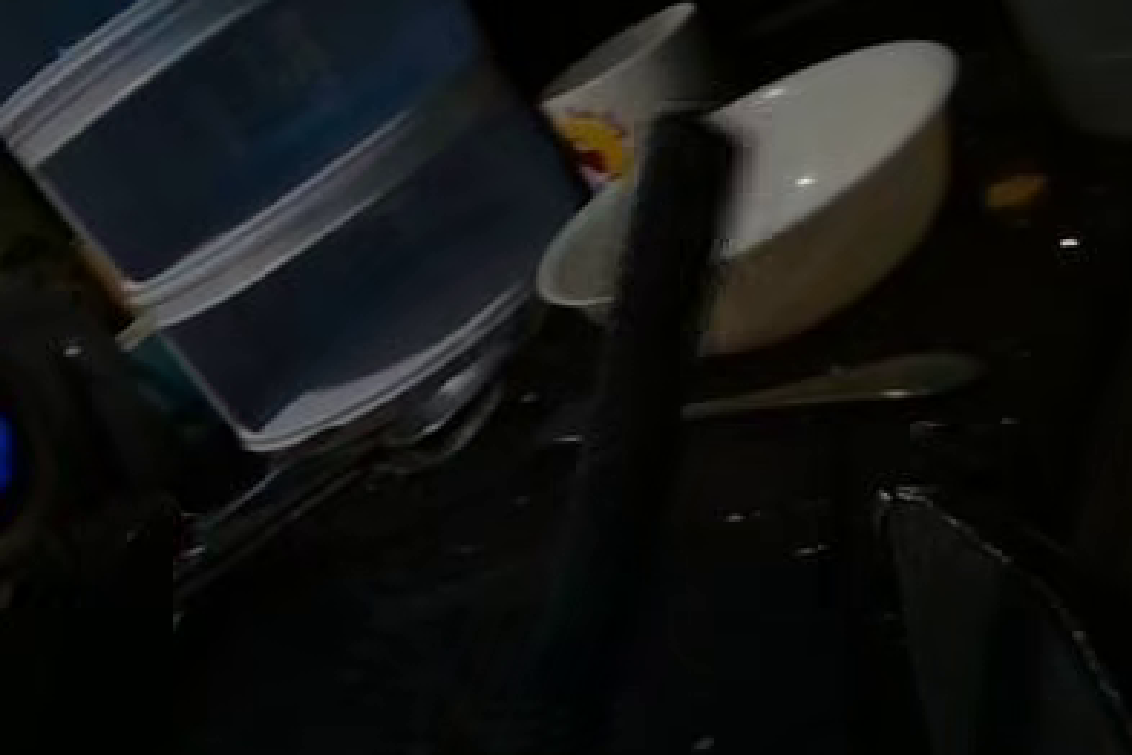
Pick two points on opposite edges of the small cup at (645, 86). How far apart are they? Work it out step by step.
Actual size ≈ 7.9 cm
Opposite edges: (566, 140), (707, 46)
Size in pixels = √((707 - 566)² + (140 - 46)²) = 169 px
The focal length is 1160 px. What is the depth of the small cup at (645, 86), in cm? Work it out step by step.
Depth = focal length × actual size / size in pixels = 1160 × 7.9 / 169 = 54.2 cm
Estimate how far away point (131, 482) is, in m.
0.628
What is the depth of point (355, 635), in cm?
39.9
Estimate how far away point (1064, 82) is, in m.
0.387
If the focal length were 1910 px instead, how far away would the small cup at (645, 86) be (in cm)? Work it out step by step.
Depth = focal length × actual size / size in pixels = 1910 × 7.9 / 169 = 89.3 cm
